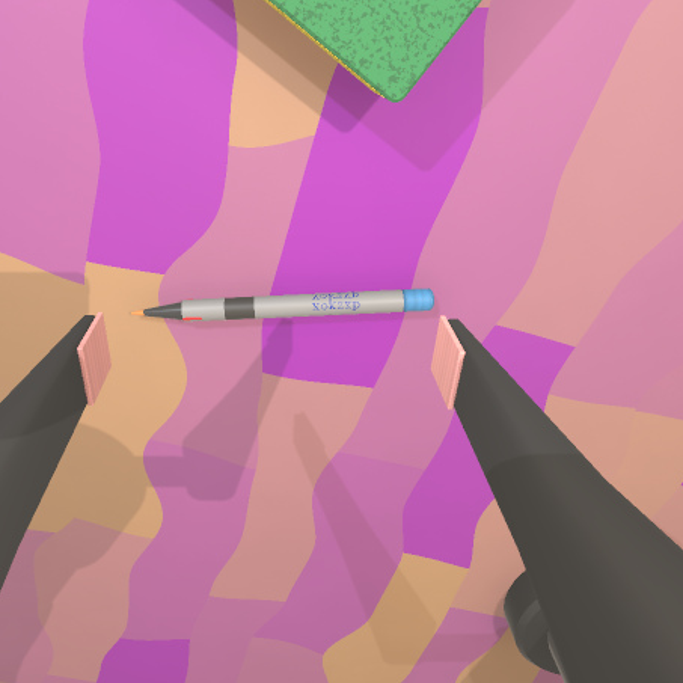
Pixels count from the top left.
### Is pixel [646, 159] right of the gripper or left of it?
Right, judging by the image.

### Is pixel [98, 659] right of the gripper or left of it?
Left, judging by the image.

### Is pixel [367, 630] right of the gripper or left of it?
Right, judging by the image.

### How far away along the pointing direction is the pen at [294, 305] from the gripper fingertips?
Close to 8.3 centimetres.

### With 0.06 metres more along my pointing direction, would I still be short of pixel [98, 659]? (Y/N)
Y

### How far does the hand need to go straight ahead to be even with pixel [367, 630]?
It's 8.2 centimetres.

